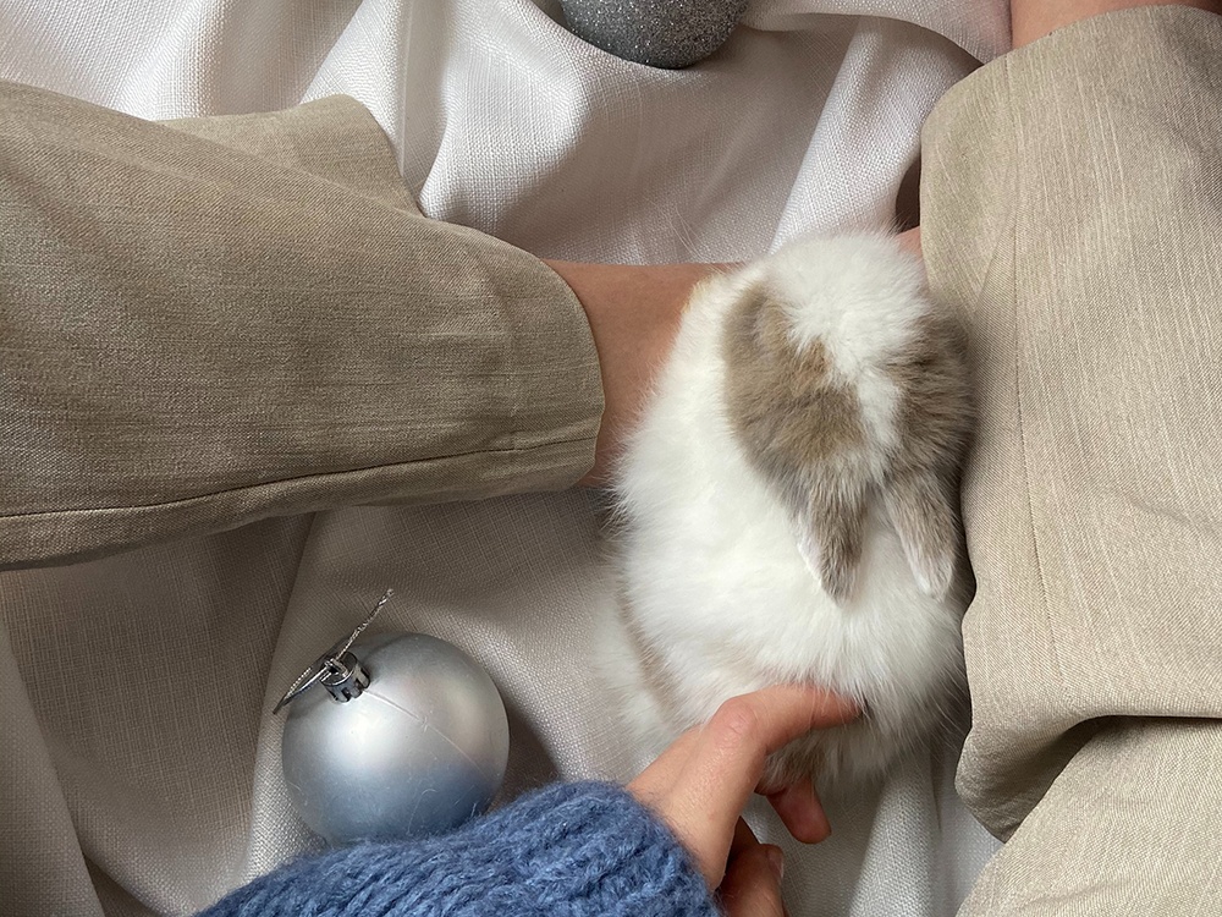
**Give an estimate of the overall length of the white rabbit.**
Approximately 0.162 metres.

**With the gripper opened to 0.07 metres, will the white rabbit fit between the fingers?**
No.

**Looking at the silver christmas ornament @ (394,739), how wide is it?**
Approximately 0.069 metres.

